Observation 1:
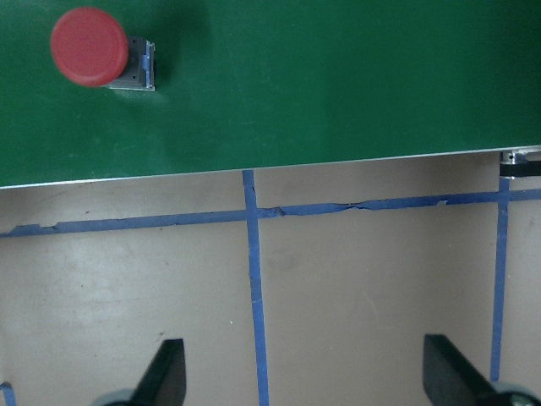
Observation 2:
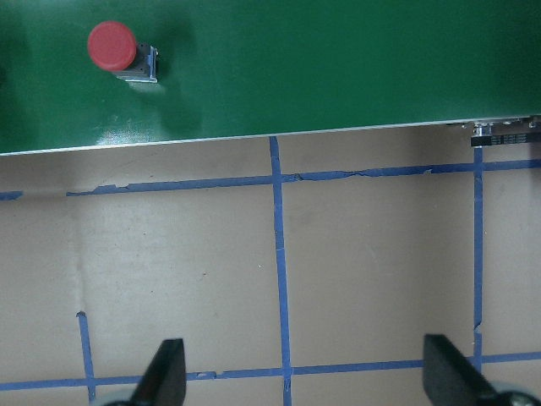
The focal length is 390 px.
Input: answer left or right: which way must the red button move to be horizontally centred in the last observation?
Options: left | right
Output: right
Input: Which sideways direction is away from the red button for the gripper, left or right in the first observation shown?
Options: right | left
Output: right
